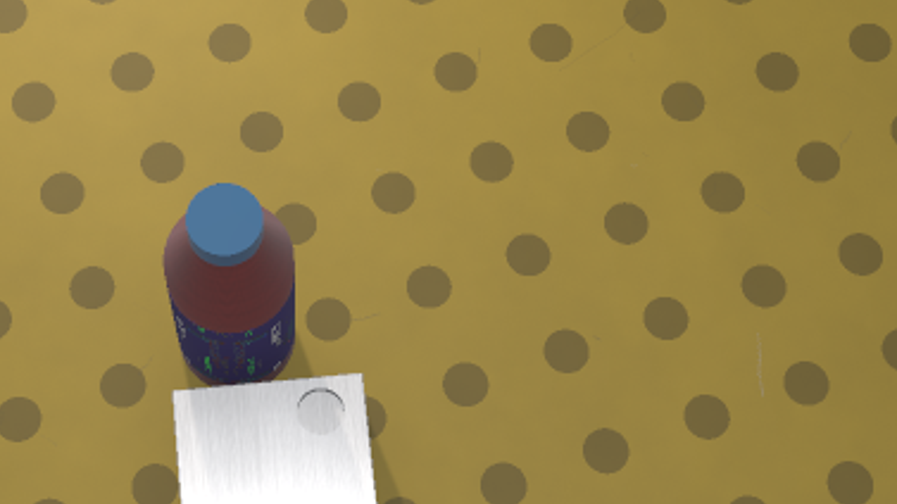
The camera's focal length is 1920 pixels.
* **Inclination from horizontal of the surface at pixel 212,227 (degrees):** 0°
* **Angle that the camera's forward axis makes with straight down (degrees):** 20°
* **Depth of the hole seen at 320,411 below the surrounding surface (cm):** 0.5 centimetres
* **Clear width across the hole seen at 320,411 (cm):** 2.1 centimetres
